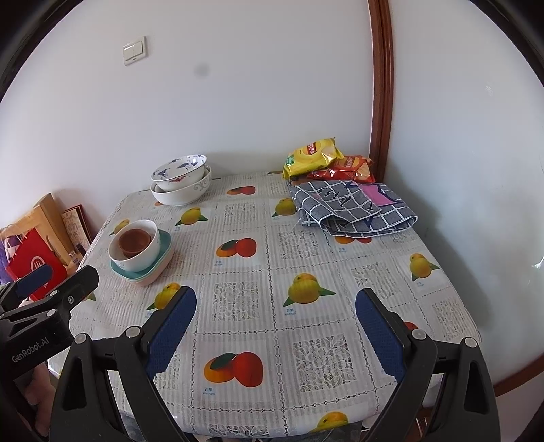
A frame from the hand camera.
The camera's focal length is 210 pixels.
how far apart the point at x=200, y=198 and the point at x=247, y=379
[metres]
0.507

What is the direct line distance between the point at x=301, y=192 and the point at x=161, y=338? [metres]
0.443

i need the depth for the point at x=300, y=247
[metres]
0.420

